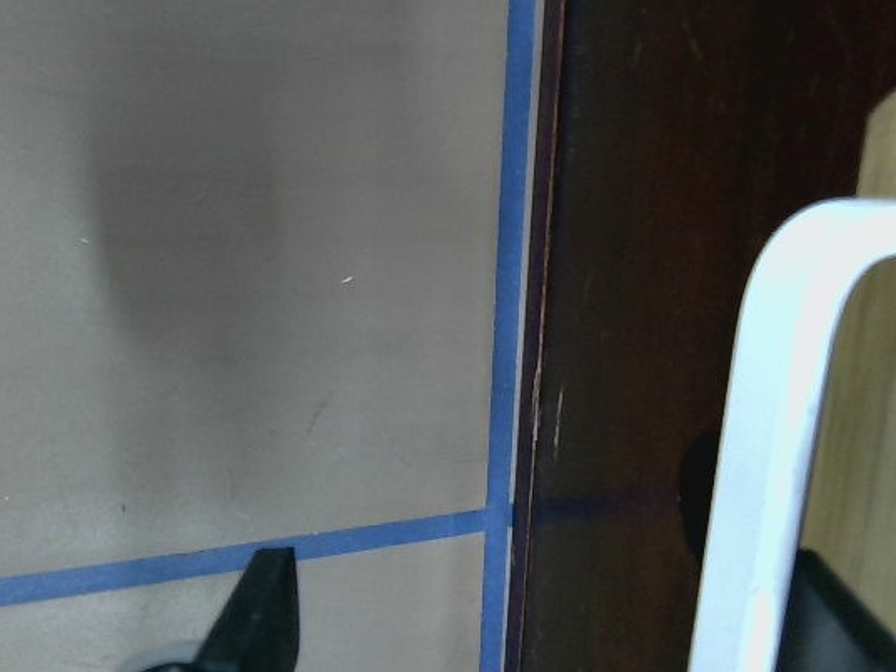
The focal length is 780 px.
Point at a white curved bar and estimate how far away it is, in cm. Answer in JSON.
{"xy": [813, 259], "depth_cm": 11.4}
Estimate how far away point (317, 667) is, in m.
0.299
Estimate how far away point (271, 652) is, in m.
0.122
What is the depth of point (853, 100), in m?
0.155
